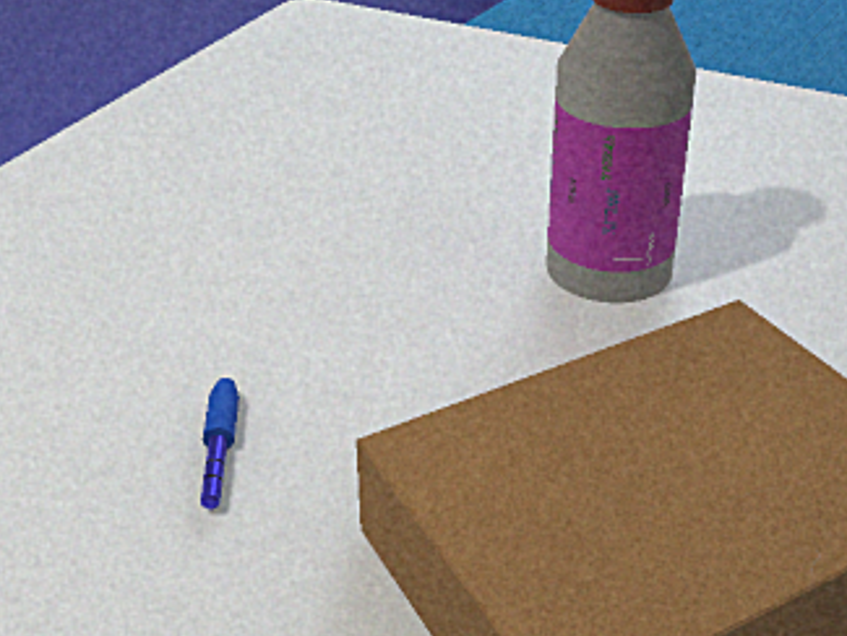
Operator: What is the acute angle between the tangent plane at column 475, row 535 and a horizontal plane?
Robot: ~0°
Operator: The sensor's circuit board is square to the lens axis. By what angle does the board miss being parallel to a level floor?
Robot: ~54°
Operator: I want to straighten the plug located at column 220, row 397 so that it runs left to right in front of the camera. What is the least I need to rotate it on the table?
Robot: ~87°
